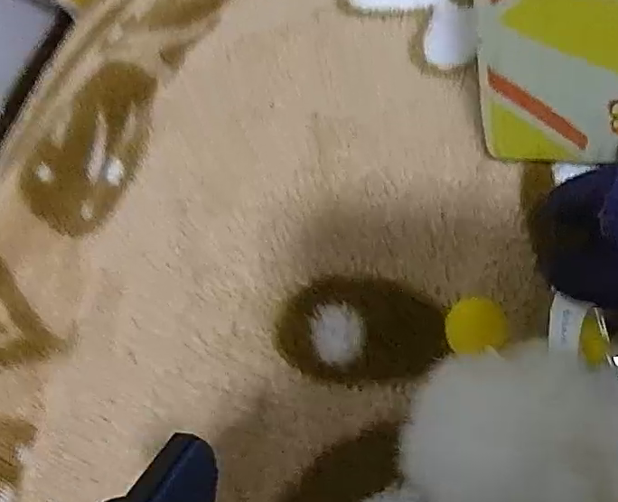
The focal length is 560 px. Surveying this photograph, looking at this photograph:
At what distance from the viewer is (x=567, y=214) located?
0.132 meters

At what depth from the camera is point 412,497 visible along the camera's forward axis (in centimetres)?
14.2

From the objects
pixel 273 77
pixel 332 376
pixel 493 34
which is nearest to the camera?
pixel 493 34

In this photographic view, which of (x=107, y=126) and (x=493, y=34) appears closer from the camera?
(x=493, y=34)

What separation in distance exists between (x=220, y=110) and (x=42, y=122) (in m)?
0.135

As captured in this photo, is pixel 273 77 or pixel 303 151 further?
pixel 273 77

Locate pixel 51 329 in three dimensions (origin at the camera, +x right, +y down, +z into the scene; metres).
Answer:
(-0.116, 0.032, 0.226)

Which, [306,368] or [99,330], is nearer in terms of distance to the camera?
[306,368]

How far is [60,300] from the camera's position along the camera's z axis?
9.05 inches

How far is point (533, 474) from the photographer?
102 mm

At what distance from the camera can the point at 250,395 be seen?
170mm

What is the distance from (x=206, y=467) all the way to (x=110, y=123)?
0.667ft

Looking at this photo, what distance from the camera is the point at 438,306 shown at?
0.160m

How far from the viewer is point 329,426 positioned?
0.157 meters

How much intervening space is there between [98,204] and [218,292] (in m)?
0.093

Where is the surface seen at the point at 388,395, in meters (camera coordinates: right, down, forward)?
(0.022, 0.041, 0.155)

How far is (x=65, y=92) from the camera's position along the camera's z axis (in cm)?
30.6

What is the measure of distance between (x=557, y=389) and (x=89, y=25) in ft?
1.193

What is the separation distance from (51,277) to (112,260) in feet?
0.150

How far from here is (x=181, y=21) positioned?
0.275 meters

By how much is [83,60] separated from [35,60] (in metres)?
0.880

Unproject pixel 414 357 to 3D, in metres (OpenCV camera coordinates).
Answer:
(0.030, 0.031, 0.157)

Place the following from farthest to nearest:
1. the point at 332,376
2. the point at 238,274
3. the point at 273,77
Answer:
the point at 273,77 → the point at 238,274 → the point at 332,376
